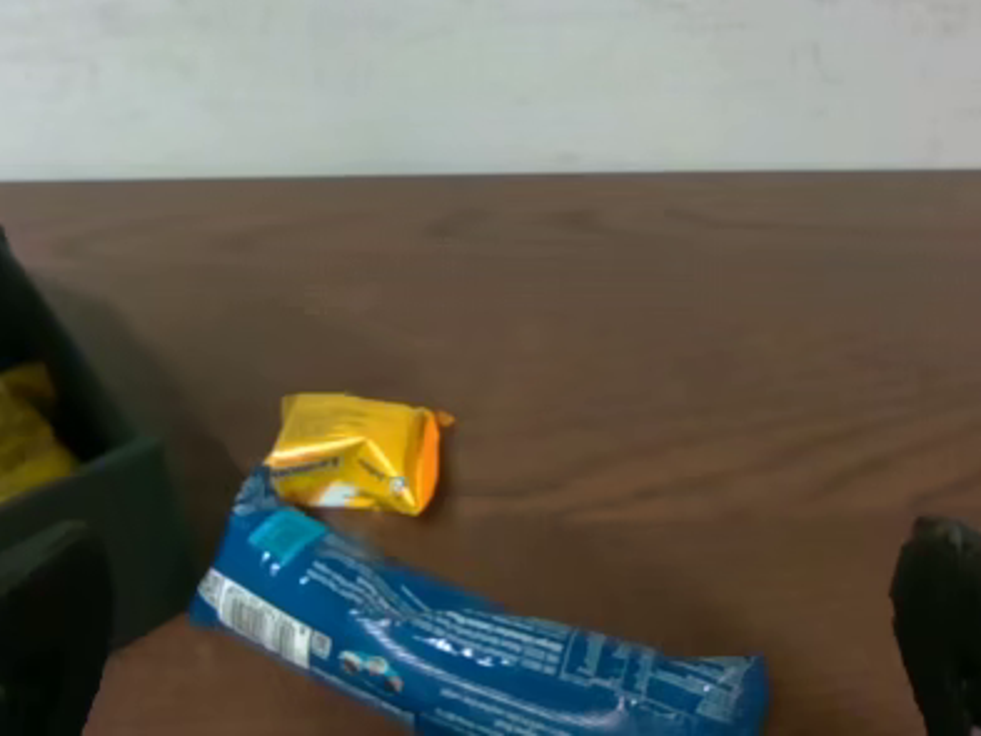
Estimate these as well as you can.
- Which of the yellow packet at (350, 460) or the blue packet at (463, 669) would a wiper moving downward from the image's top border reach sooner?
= the yellow packet
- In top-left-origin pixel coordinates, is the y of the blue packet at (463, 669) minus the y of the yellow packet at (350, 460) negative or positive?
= positive
